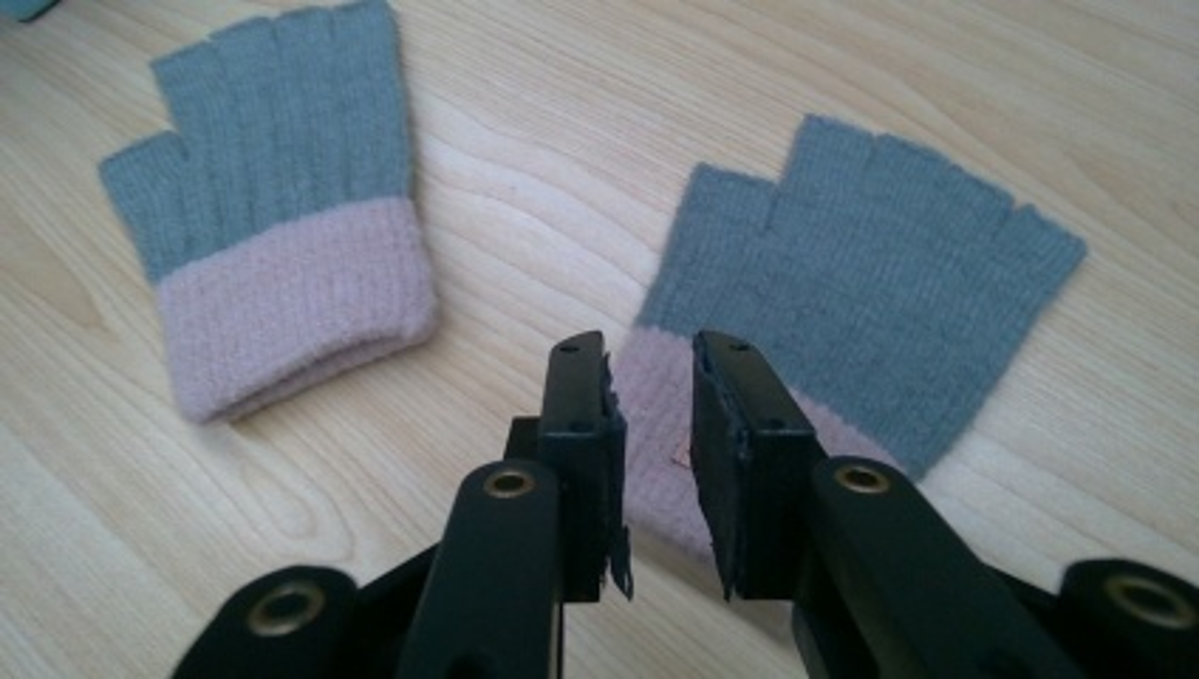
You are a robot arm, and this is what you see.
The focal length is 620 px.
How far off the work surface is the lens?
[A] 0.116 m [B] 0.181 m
[B]
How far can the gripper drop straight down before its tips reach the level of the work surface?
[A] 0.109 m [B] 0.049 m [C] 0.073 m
[C]
